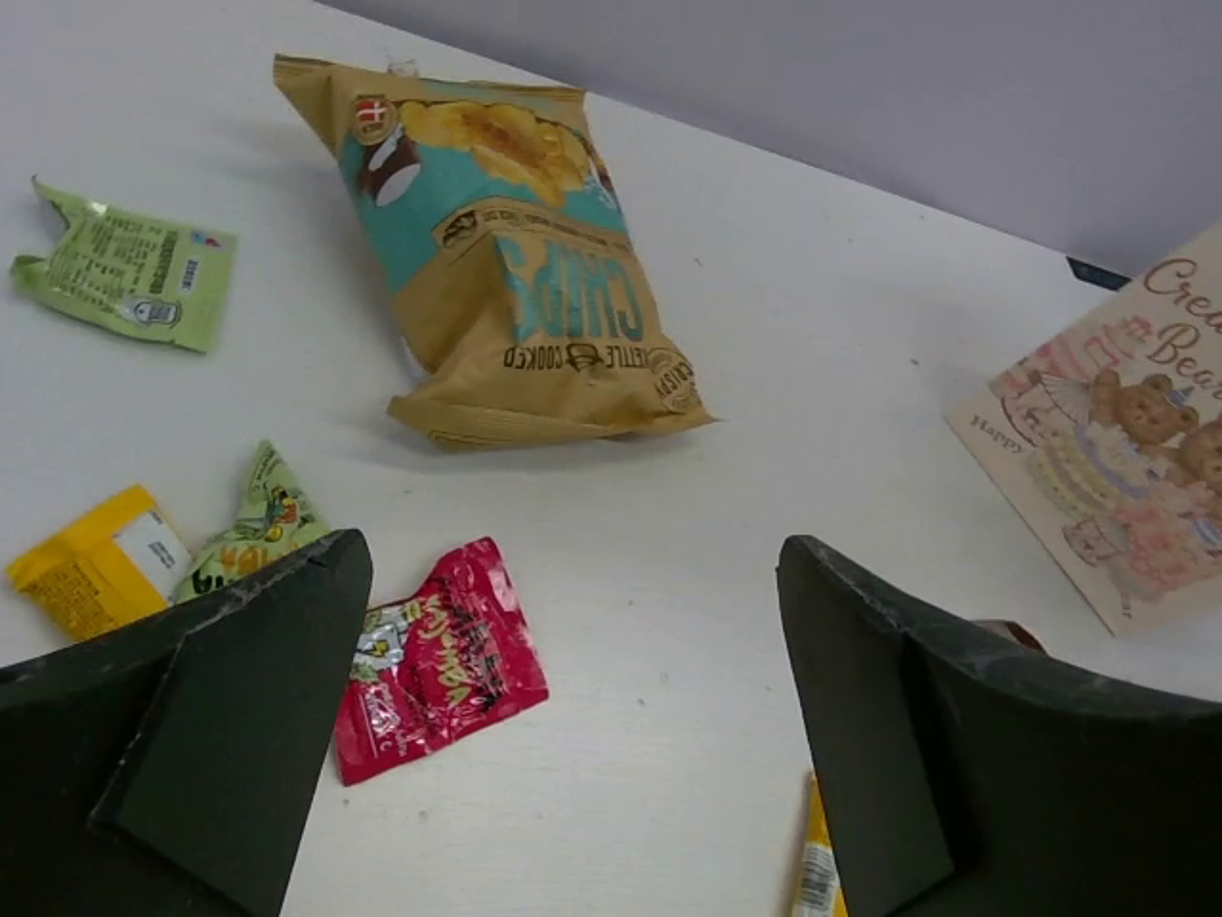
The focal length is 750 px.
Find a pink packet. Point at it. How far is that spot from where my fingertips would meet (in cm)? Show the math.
Where the fingertips would meet: at (569, 550), depth: about 14.9 cm
Pink packet: at (436, 660), depth: about 35.9 cm
Forward = object depth - fingertip depth = 35.9 - 14.9 = 21.0 cm
Right of the fingertips: about -7.1 cm
Down from the fingertips: about 7.6 cm
Distance = sqrt(forward^2 + right^2 + down^2) = sqrt(21.0^2 + (-7.1)^2 + 7.6^2) = 23.4 cm
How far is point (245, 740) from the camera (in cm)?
10.1
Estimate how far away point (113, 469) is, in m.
0.359
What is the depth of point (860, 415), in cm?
57.1
